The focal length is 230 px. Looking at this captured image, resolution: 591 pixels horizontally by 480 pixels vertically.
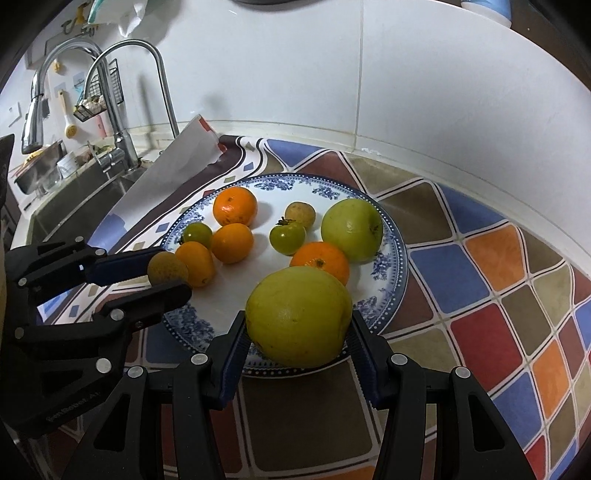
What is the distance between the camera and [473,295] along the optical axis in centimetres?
15.7

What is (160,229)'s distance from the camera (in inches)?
8.86

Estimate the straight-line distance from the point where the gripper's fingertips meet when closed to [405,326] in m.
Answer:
0.079

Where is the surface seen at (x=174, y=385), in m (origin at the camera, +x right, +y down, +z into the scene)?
(-0.042, 0.044, 0.058)

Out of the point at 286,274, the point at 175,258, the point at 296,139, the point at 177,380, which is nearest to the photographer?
the point at 177,380

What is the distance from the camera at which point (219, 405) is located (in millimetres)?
62

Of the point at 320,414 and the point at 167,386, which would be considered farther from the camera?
the point at 320,414

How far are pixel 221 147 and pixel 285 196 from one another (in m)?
0.163

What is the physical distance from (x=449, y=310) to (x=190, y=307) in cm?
20.1

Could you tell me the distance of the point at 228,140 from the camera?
299 millimetres

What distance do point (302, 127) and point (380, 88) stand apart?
11.6 cm

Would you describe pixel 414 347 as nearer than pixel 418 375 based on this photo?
No

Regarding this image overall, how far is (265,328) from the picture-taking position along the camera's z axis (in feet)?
0.289

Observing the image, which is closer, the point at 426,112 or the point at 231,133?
the point at 426,112

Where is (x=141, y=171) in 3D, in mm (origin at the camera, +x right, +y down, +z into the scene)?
(-344, -180, 387)

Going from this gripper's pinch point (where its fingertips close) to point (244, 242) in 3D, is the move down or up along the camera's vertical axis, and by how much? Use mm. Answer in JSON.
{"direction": "up", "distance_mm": 46}

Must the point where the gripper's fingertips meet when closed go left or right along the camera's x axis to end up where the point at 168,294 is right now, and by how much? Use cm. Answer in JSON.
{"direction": "left", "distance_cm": 7.1}

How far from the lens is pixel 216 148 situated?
30.7 centimetres

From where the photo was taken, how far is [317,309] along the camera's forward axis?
3.41 inches

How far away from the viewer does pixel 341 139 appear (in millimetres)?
247

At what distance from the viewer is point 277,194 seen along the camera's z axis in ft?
0.803

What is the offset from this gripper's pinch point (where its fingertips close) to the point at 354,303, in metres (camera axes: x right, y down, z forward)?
(0.037, -0.002, 0.022)

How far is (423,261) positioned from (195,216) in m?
0.227

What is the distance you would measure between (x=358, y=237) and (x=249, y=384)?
0.122 metres

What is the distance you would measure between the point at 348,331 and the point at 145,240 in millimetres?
231

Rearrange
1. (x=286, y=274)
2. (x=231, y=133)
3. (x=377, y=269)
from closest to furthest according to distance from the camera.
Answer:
(x=286, y=274), (x=377, y=269), (x=231, y=133)

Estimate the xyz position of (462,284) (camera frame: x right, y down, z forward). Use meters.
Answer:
(0.147, 0.028, 0.165)
